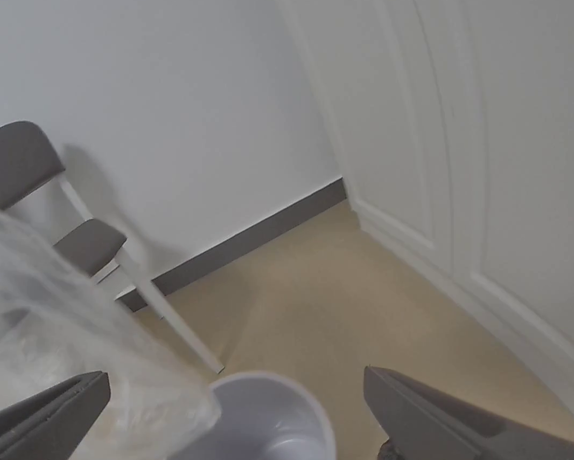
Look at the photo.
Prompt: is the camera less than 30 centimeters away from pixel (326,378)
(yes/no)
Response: No.

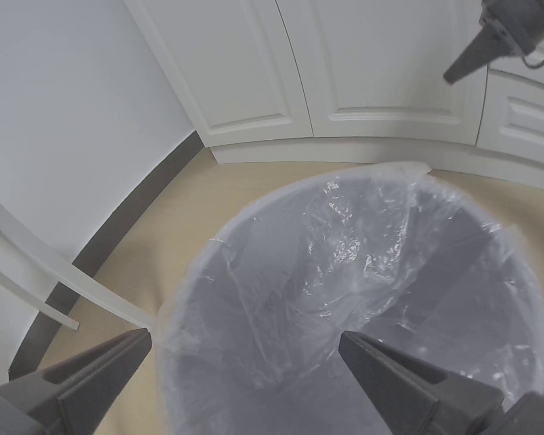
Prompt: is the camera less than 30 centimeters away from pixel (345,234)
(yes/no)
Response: Yes.

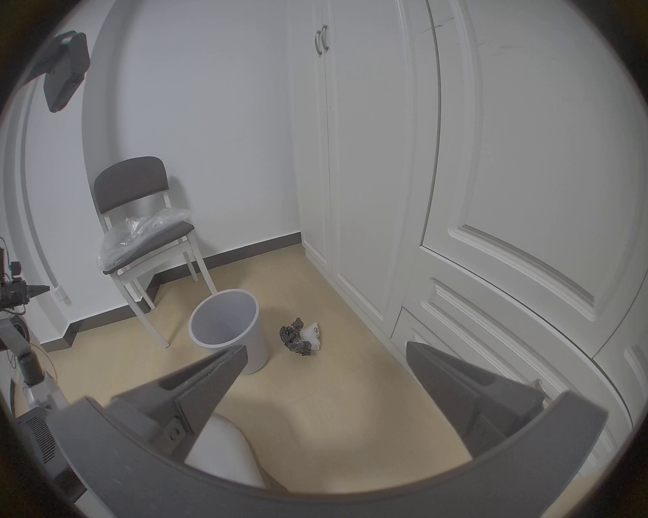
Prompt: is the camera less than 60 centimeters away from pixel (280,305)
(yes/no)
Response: No.

